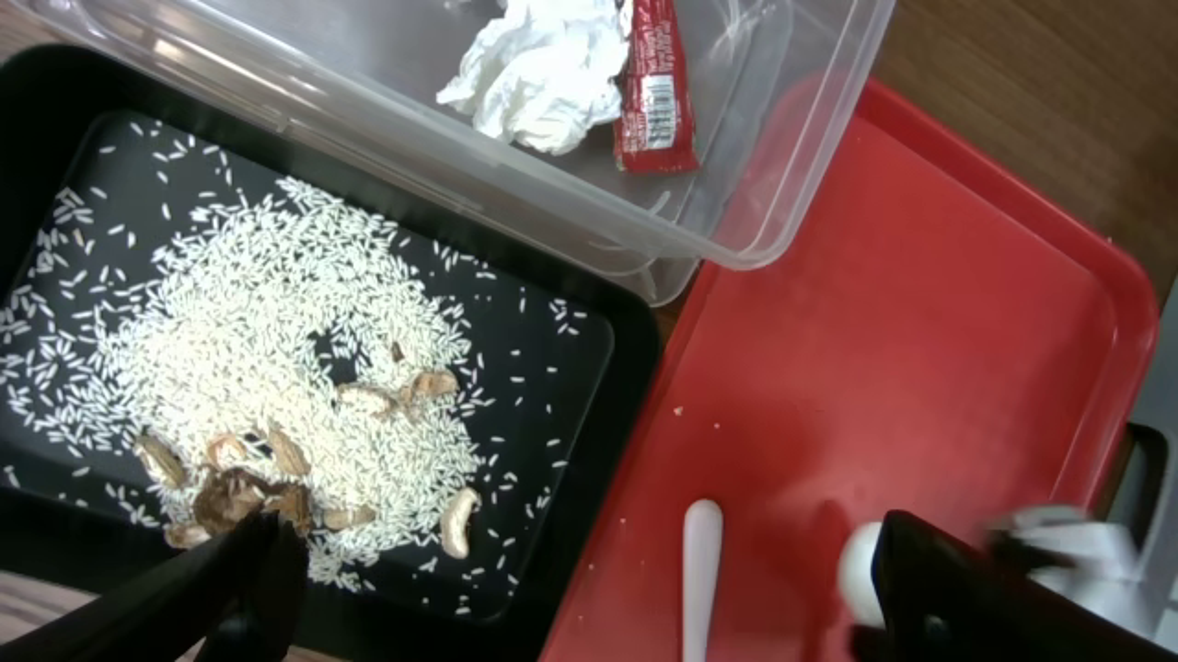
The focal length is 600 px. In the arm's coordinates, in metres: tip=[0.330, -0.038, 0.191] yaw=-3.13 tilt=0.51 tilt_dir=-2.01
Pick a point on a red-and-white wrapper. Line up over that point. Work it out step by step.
Red-and-white wrapper: pixel (656, 125)
Where the gripper would land: (488, 403)
Offset right in the image ~ 0.075 m
Offset up in the image ~ 0.131 m
Image right, in the arm's axes = (cos(yaw), sin(yaw)) = (cos(-3.13), sin(-3.13)) = (-1.000, -0.012)
Image up, in the arm's axes = (-sin(yaw), cos(yaw)) = (0.012, -1.000)
Move = offset right * image right + offset up * image up = 0.075 * (-1.000, -0.012) + 0.131 * (0.012, -1.000) = (-0.073, -0.132) m
New position = tip + move = (0.330, -0.038) + (-0.073, -0.132) = (0.257, -0.170) m
Distance to move = sqrt((-0.073)**2 + (-0.132)**2) = 0.151 m
Already lined up (within 0.02 m)? 0.151 >= 0.02, so no
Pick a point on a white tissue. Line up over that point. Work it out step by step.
White tissue: pixel (534, 85)
Where the gripper would land: (488, 403)
Offset right in the image ~ 0.016 m
Offset up in the image ~ 0.142 m
Image right, in the arm's axes = (cos(yaw), sin(yaw)) = (cos(-3.13), sin(-3.13)) = (-1.000, -0.012)
Image up, in the arm's axes = (-sin(yaw), cos(yaw)) = (0.012, -1.000)
Move = offset right * image right + offset up * image up = 0.016 * (-1.000, -0.012) + 0.142 * (0.012, -1.000) = (-0.014, -0.142) m
New position = tip + move = (0.330, -0.038) + (-0.014, -0.142) = (0.316, -0.180) m
Distance to move = sqrt((-0.014)**2 + (-0.142)**2) = 0.143 m
Already lined up (within 0.02 m)? 0.143 >= 0.02, so no
